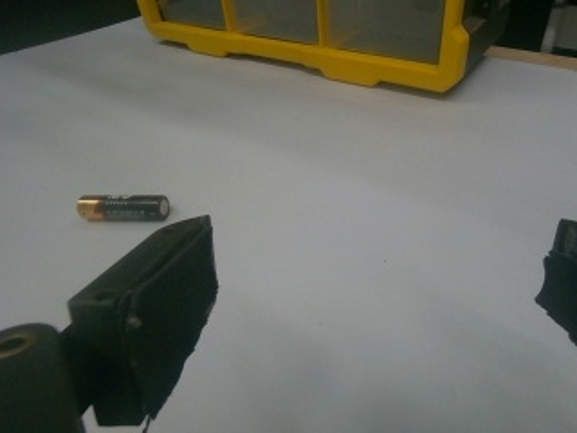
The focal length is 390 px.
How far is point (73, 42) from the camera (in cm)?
50.6
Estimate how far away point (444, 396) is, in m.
0.144
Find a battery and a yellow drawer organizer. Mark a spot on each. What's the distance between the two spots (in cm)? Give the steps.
Battery: pixel (100, 208), depth ≈ 22.0 cm
Yellow drawer organizer: pixel (370, 40), depth ≈ 33.9 cm
Offset across the image ≈ 21.9 cm
Depth offset = 33.9 - 22.0 = 11.9 cm
Total distance = √(offset across the image² + depth offset²) = √(21.9² + 11.9²) = 24.9 cm
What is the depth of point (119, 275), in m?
0.066
